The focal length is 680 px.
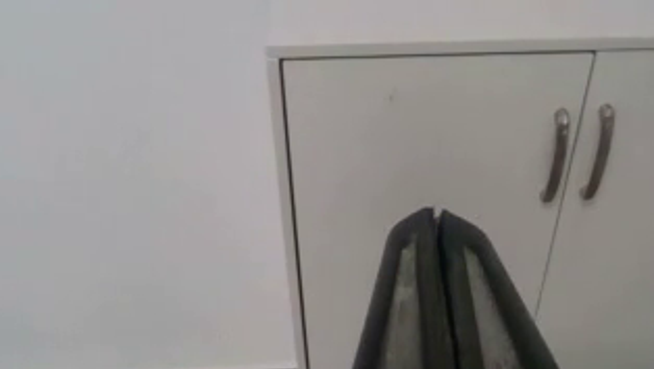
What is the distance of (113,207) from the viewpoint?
0.850 metres

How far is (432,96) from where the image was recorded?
486mm

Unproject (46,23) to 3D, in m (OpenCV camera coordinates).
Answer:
(-0.275, -0.156, 0.722)

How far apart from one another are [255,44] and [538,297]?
0.381 m

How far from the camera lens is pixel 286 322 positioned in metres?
0.975

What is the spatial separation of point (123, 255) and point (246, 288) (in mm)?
164

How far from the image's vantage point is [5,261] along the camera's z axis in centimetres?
89.2

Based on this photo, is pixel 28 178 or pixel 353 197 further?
pixel 28 178

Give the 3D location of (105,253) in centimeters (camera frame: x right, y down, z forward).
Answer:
(-28.0, 8.9, 89.0)

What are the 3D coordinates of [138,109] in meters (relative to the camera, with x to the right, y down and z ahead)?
(-0.203, -0.079, 0.776)

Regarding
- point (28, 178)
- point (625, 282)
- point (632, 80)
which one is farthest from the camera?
point (28, 178)

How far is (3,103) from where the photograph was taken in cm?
77.0

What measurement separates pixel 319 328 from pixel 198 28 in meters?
0.331

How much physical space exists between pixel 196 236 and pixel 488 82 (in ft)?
1.651

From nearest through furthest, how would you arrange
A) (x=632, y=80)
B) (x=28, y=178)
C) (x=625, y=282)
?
(x=632, y=80) → (x=625, y=282) → (x=28, y=178)

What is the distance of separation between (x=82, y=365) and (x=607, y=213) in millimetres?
786

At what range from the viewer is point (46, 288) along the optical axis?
92.3 centimetres

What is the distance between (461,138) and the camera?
50.8cm

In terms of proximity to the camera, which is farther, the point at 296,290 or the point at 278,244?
the point at 278,244

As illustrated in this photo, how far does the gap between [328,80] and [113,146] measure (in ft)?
1.342

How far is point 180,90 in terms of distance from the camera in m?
0.766

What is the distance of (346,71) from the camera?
0.470 m

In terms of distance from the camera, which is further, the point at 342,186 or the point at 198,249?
the point at 198,249
